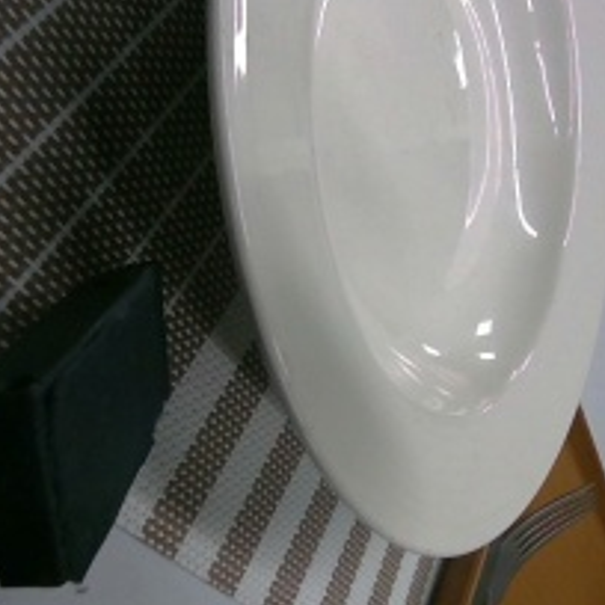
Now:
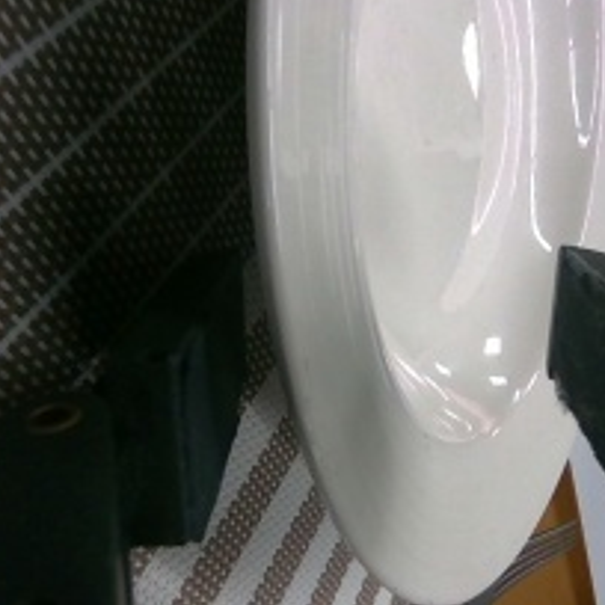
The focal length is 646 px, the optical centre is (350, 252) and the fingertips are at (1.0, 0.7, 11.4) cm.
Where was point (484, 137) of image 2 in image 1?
[471, 133]
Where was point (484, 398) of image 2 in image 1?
[476, 374]
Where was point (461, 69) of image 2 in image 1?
[449, 66]
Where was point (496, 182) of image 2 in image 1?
[484, 175]
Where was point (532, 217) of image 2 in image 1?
[518, 206]
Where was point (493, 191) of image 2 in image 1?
[482, 183]
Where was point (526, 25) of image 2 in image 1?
[493, 28]
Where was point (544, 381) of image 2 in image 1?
[543, 361]
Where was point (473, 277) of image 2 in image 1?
[462, 264]
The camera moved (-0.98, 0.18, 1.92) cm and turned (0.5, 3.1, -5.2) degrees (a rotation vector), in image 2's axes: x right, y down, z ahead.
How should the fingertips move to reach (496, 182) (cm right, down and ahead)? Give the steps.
In image 1: (484, 175)
Lens distortion: small
With the camera's turn undone = (484, 175) rotated by (-0.5, -3.1, 5.2) degrees = (454, 192)
Shift in x = 454 - 496 = -42 px
Pixels from centre = 454 - 350 = 104 px
Depth = (focal length * move right - pixels from centre * move ahead) / shift = (646 * (-0.98) - 104 * 1.92) / (-42) = (-633.08 - 199.68) / (-42) = -832.76 / (-42) = 19.8 cm
Right of the camera = (x - centre x) * depth / focal length = (496 - 350) * 19.8 / 646 = 4.5 cm
Down from the camera = (y - centre y) * depth / focal length = (182 - 252) * 19.8 / 646 = -2.1 cm
Offset = (right, down, depth) - fingertips = (4.5, -2.1, 19.8) - (1.0, 0.7, 11.4) = (3.5, -2.8, 8.4) cm
Is that point where the fingertips would close? no
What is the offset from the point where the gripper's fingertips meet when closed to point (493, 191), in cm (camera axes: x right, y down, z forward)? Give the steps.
In image 1: (482, 183)
Lens distortion: small
With the camera's turn undone = (482, 183) rotated by (-0.5, -3.1, 5.2) degrees = (451, 200)
Shift in x = 451 - 493 = -42 px
Pixels from centre = 451 - 350 = 101 px
Depth = (focal length * move right - pixels from centre * move ahead) / shift = (646 * (-0.98) - 101 * 1.92) / (-42) = (-633.08 - 193.92) / (-42) = -827 / (-42) = 19.7 cm
Right of the camera = (x - centre x) * depth / focal length = (493 - 350) * 19.7 / 646 = 4.4 cm
Down from the camera = (y - centre y) * depth / focal length = (191 - 252) * 19.7 / 646 = -1.9 cm
Offset = (right, down, depth) - fingertips = (4.4, -1.9, 19.7) - (1.0, 0.7, 11.4) = (3.4, -2.6, 8.3) cm
Is that point where the fingertips would close? no
